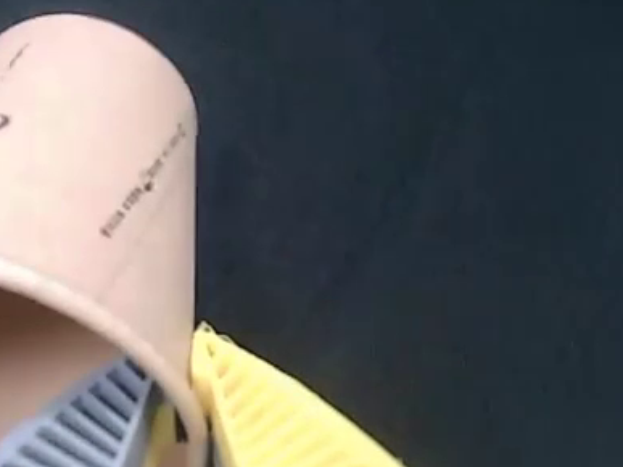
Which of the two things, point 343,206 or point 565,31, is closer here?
point 343,206

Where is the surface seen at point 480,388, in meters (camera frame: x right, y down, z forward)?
(0.045, 0.042, 0.206)

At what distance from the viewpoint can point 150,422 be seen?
108 mm

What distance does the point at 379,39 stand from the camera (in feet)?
0.805

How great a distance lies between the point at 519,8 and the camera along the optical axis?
278 millimetres

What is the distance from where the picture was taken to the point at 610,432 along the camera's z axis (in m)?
0.217

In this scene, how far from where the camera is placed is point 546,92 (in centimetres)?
26.5

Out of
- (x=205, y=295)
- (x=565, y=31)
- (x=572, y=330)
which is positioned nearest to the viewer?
(x=205, y=295)

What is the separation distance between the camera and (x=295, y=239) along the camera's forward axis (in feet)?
0.664

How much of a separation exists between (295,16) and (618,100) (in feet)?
0.405

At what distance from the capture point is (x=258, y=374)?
0.118 metres

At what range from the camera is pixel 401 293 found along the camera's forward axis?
0.685ft

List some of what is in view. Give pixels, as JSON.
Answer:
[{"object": "paper cup", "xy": [2, 256]}]

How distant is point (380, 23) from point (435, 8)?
2.5 cm

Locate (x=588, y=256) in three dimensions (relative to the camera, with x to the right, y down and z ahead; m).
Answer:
(0.085, 0.007, 0.241)

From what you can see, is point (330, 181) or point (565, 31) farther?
point (565, 31)

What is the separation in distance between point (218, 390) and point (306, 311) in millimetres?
81

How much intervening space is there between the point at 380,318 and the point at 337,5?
0.351 feet
